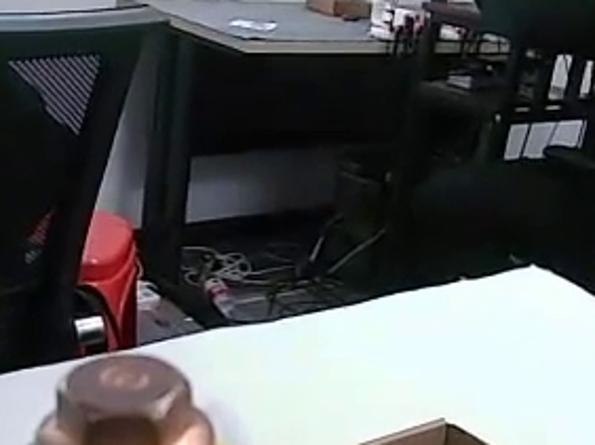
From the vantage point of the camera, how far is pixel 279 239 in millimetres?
2720

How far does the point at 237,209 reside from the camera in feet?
9.099

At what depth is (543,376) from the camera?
760 mm

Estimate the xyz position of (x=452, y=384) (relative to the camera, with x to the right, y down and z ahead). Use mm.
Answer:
(115, 122, 728)

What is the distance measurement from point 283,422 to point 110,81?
370mm

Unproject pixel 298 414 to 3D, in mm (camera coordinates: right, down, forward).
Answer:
(1, 134, 663)

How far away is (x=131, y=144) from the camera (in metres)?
2.594

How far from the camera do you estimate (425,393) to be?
71.0 cm

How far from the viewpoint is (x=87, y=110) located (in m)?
0.858

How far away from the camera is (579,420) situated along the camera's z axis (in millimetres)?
704

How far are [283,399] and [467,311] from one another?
0.248m

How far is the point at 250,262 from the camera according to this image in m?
2.539

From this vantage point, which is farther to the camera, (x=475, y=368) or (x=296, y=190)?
(x=296, y=190)

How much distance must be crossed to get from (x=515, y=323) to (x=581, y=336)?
0.172ft

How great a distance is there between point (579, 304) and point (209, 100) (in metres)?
1.751

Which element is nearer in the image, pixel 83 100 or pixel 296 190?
pixel 83 100

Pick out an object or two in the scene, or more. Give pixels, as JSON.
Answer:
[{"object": "grey desk", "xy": [273, 22]}]
